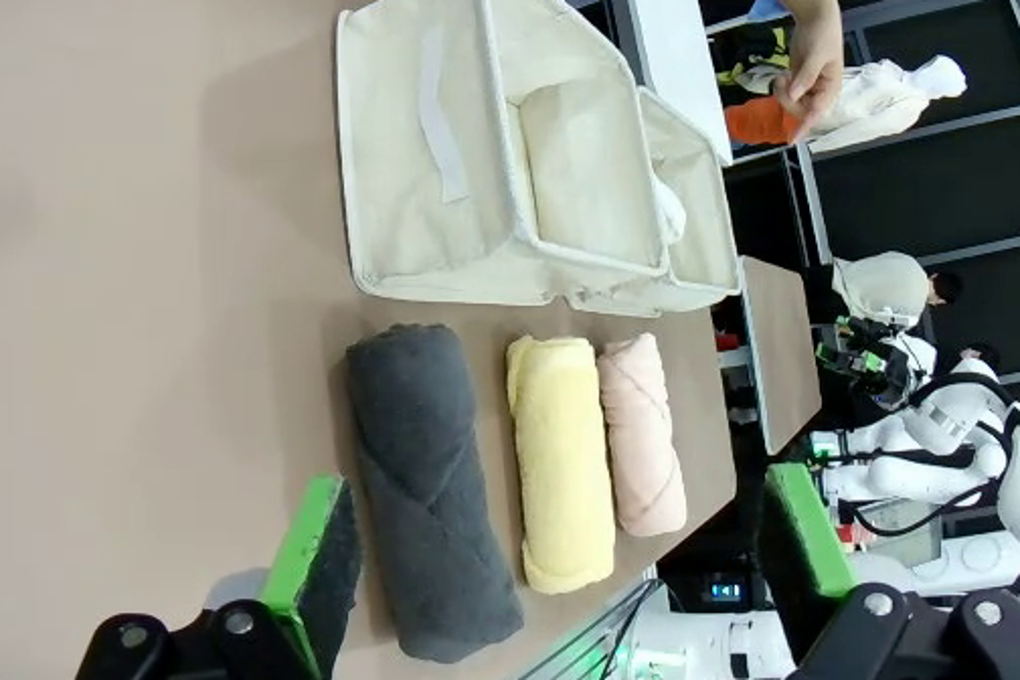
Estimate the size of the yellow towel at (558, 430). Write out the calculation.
Real size ≈ 20.7 cm
Edge pixels: (550, 340), (573, 590)
Size in the image = sqrt((573 - 550)^2 + (590 - 340)^2) = 251 px
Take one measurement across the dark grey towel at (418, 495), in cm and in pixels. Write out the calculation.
Real size ≈ 7.2 cm
Edge pixels: (370, 506), (483, 481)
Size in the image = sqrt((483 - 370)^2 + (506 - 481)^2) = 116 px
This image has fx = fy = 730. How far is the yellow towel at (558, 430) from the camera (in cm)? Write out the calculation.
Distance from the camera = focal length * real size / size in the image = 730 * 20.7 / 251 = 60.2 cm
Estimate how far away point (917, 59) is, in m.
4.171
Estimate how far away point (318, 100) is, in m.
0.482
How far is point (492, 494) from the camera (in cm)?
57.6
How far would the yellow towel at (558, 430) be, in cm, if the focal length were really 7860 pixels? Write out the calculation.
Distance from the camera = focal length * real size / size in the image = 7860 * 20.7 / 251 = 648.2 cm
